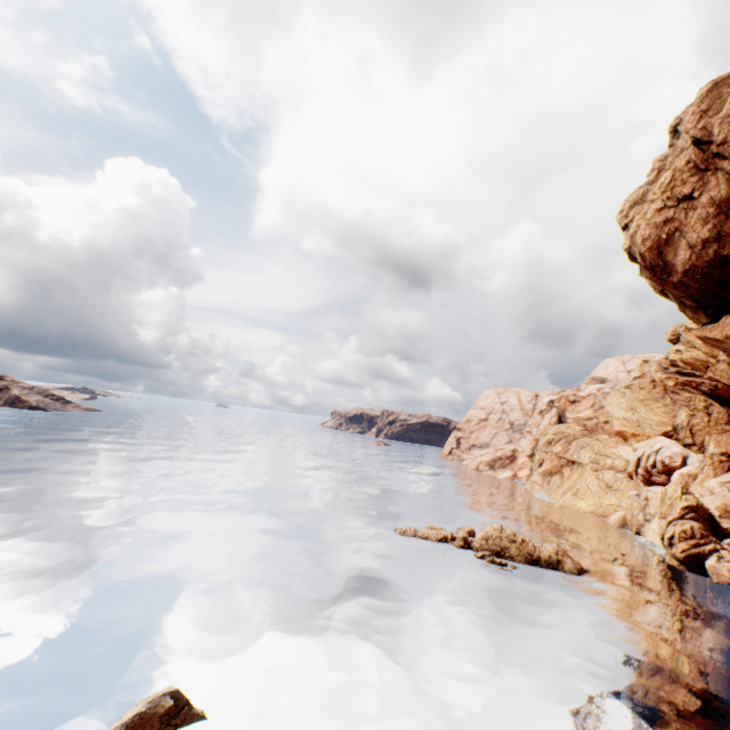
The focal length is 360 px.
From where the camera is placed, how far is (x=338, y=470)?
2781 inches

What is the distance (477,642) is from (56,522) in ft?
103

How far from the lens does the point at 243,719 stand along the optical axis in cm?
1329

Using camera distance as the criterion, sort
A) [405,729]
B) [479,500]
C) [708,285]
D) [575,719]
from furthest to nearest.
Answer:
[479,500], [708,285], [575,719], [405,729]

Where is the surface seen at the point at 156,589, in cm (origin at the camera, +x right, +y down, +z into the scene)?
(-1199, 1291, 2103)

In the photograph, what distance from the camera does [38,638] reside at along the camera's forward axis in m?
16.0

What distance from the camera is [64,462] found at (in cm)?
4841

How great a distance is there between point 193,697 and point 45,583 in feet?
41.6

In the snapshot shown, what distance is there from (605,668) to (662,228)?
24898 mm

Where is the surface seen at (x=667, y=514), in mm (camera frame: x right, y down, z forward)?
(33810, 16746, 40750)

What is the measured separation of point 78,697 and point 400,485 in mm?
54137

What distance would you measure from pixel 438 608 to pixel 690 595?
24.2 m

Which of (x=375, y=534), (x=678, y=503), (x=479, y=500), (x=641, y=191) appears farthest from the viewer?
(x=479, y=500)

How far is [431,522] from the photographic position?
4234cm

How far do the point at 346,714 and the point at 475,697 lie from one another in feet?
19.2

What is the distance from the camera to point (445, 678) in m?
16.8

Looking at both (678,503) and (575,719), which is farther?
(678,503)

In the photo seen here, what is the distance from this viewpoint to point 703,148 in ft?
65.6

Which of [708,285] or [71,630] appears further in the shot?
[708,285]

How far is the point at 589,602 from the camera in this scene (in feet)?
87.7

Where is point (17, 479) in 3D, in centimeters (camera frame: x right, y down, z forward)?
(-3634, 1199, 3819)

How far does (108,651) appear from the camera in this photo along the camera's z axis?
15.7 m

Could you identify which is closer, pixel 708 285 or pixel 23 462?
pixel 708 285
